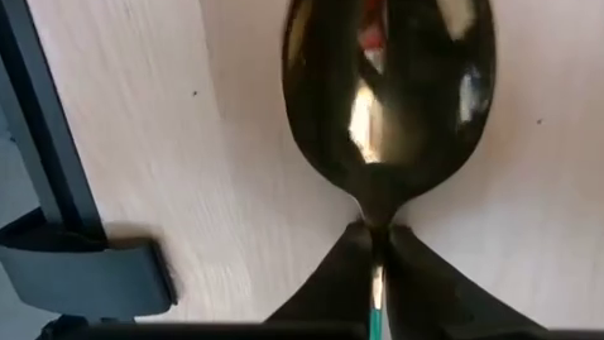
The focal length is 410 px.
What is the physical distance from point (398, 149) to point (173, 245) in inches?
2.71

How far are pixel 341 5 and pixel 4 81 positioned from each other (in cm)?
8.8

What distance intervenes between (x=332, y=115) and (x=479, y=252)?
0.161ft

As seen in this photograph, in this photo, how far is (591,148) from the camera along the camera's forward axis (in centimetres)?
8.1

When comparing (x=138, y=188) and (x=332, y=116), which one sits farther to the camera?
(x=138, y=188)

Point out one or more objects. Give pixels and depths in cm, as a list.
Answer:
- shiny gold-bowled spoon (383,58): 8.0 cm

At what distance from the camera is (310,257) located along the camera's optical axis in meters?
0.107

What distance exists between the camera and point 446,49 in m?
0.078

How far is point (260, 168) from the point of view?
10.1 cm

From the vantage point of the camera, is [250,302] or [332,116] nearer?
[332,116]

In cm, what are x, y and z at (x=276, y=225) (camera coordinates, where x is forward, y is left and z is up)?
(10.6, 0.6, -1.4)

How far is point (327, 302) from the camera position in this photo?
0.064m

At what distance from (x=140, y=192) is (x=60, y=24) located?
0.145ft

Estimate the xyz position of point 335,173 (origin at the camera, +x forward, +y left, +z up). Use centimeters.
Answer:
(9.1, -0.8, -0.1)

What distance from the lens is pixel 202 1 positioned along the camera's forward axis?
0.293 feet

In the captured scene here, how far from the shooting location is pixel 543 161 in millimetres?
84

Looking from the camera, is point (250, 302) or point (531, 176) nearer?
point (531, 176)

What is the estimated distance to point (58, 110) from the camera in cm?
10.9
